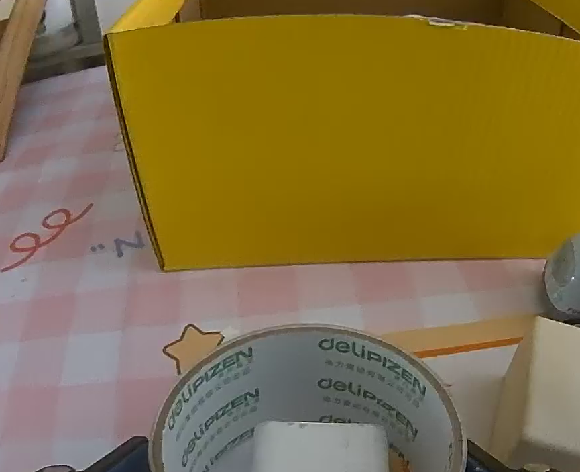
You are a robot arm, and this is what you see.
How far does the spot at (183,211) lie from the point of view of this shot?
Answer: 20.9 cm
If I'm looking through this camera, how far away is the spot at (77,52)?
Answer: 50.4 cm
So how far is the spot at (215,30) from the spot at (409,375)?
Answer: 12.4 cm
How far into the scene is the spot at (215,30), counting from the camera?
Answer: 15.7 cm
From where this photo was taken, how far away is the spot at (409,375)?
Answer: 13.2 cm
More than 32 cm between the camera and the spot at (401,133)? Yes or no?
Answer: no
